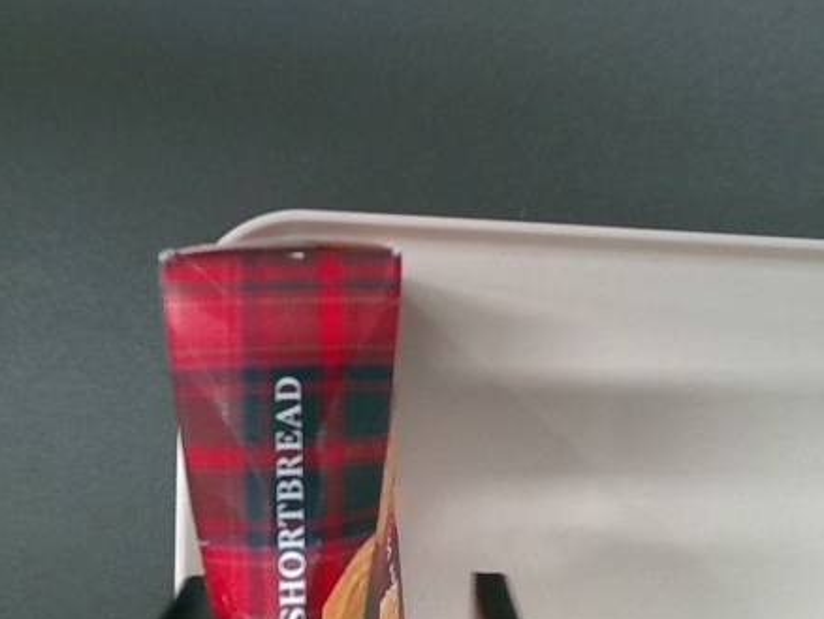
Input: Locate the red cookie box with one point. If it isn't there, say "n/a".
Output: <290, 529>
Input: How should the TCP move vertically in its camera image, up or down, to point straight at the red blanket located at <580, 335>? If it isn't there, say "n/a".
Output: n/a
